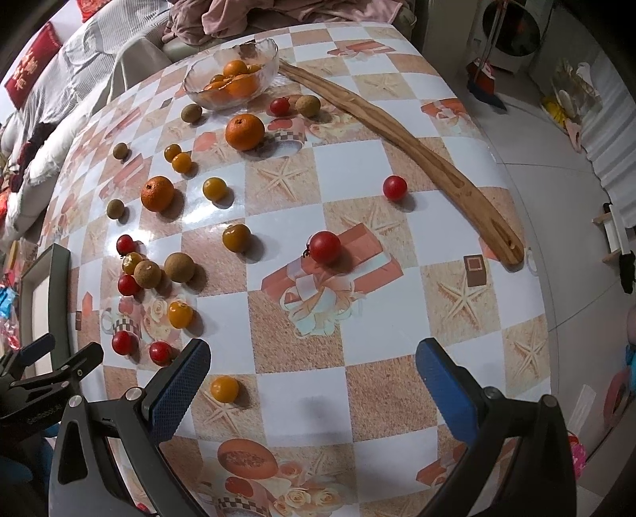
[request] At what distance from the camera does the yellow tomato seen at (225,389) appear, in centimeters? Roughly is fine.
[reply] 15 centimeters
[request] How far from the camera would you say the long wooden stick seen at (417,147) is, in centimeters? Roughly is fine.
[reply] 18 centimeters
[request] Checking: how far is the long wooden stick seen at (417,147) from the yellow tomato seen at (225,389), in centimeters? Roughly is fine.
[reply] 25 centimeters
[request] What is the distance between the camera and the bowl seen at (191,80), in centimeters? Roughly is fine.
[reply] 22 centimeters
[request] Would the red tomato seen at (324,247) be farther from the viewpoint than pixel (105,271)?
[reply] no
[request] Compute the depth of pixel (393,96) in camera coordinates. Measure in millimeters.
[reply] 216 millimeters
